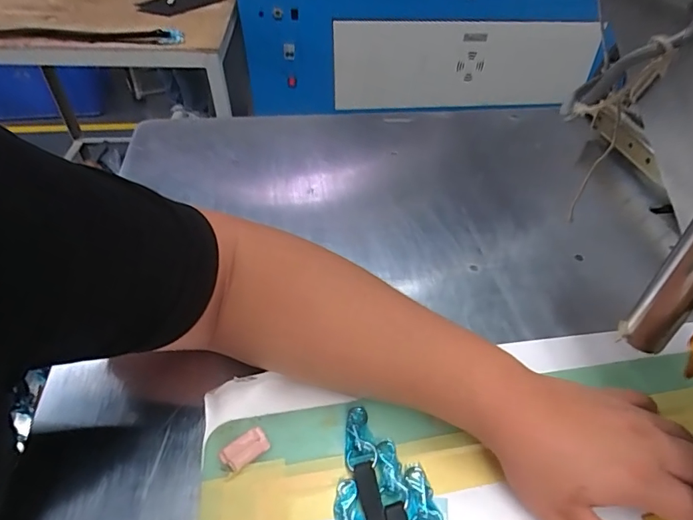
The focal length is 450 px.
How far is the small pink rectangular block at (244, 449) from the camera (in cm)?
31.5
